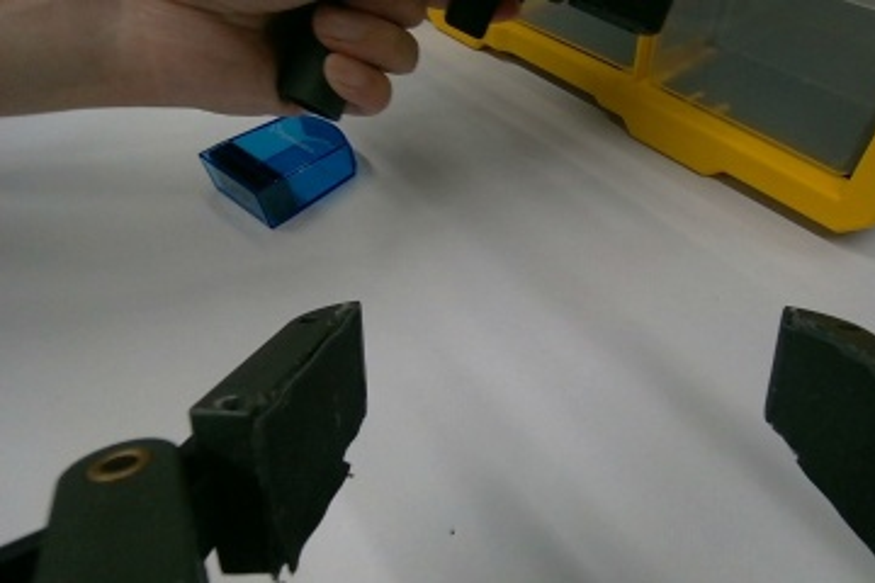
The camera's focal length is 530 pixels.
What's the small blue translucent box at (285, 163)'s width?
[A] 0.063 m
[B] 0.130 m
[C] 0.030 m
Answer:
A
